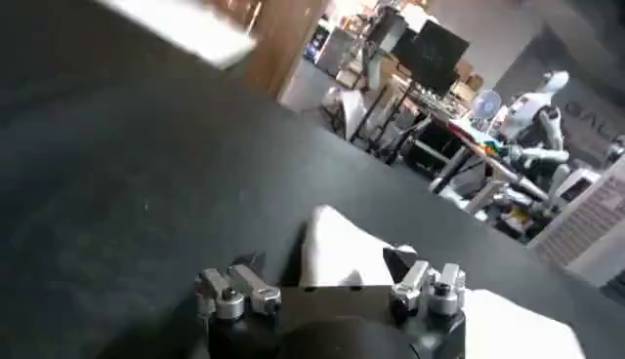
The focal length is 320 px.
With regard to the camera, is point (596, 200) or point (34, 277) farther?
point (596, 200)

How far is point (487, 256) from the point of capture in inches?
19.70

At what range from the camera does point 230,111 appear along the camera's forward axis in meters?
0.44

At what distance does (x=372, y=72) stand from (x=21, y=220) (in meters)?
4.08

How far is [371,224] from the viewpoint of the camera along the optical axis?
1.276ft

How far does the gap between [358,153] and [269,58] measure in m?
0.62

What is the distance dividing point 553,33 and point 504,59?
89.6 centimetres

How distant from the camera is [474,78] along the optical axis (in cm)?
702.6

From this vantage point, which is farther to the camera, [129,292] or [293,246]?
[293,246]

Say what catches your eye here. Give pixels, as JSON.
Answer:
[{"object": "T-shirt", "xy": [343, 256]}]

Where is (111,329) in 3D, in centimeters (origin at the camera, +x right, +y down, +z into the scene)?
(-10.1, 7.6, 16.2)

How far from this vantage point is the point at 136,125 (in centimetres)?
30.6

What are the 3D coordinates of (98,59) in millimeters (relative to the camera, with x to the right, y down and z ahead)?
(-243, -137, 366)

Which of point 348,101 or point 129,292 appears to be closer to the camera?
point 129,292

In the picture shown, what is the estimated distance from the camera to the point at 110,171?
0.24m

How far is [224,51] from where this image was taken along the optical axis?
2.328 ft

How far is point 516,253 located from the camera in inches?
23.12

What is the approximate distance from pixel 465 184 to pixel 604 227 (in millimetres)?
1948
